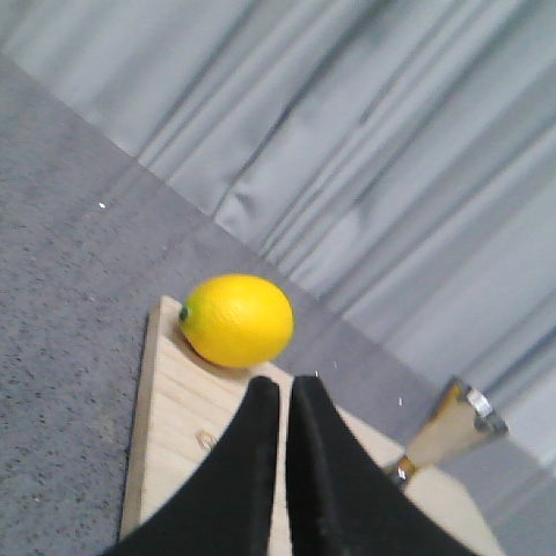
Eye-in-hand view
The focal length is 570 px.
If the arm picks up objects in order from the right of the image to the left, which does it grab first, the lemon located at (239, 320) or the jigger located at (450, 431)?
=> The jigger
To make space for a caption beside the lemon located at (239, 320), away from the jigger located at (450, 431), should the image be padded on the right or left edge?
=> Left
